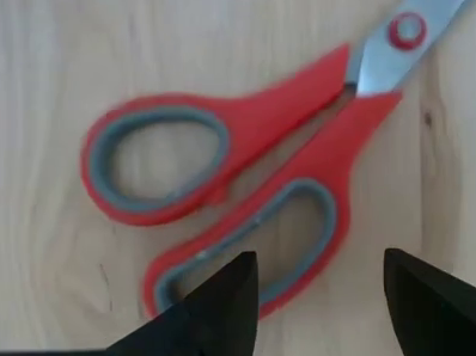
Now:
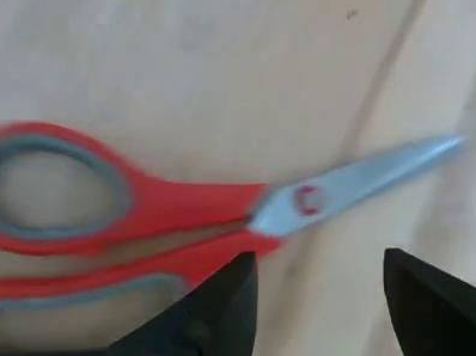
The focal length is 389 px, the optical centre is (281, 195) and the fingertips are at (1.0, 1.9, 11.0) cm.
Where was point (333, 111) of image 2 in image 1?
out of view
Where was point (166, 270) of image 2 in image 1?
[292, 179]
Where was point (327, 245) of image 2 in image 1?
[453, 72]
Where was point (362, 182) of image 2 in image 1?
out of view
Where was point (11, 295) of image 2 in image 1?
[182, 258]
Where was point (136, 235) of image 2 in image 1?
[250, 158]
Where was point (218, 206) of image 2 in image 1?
[312, 87]
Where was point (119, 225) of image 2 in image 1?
[225, 160]
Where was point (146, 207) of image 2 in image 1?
[243, 130]
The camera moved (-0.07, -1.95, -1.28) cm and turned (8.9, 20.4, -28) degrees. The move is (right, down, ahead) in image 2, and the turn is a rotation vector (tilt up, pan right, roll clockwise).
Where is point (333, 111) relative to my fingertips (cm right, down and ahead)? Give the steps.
In image 1: out of view, so can't triangulate
Estimated depth ≈ 14.9 cm
Right of the camera = (x − centre x) × depth / focal length = (333 − 281) × 14.9 / 389 = 2.0 cm
Down from the camera = (y − centre y) × depth / focal length = (111 − 195) × 14.9 / 389 = -3.2 cm
From the fingertips = (right, down, depth) − fingertips = (2.0, -3.2, 14.9) − (1.0, 1.9, 11.0) = (1.0, -5.1, 3.9) cm
Between the fingers? no
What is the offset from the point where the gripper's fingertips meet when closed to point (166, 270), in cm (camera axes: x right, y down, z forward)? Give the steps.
In image 1: (292, 179)
Lens distortion: small
Corrected for the turn = (292, 179) rotated by (-8.9, -20.4, 28) degrees = (145, 211)
Shift in y = 211 − 270 = -59 px
Pixels from centre = 211 − 195 = 16 px
Depth = (focal length × move down − pixels from centre × move ahead) / shift = (389 × (-1.95) − 16 × (-1.28)) / (-59) = (-758.55 − (-20.48)) / (-59) = -738.07 / (-59) = 12.5 cm
Right of the camera = (x − centre x) × depth / focal length = (166 − 281) × 12.5 / 389 = -3.7 cm
Down from the camera = (y − centre y) × depth / focal length = (270 − 195) × 12.5 / 389 = 2.4 cm
From the fingertips = (right, down, depth) − fingertips = (-3.7, 2.4, 12.5) − (1.0, 1.9, 11.0) = (-4.7, 0.5, 1.5) cm
Between the fingers? maybe
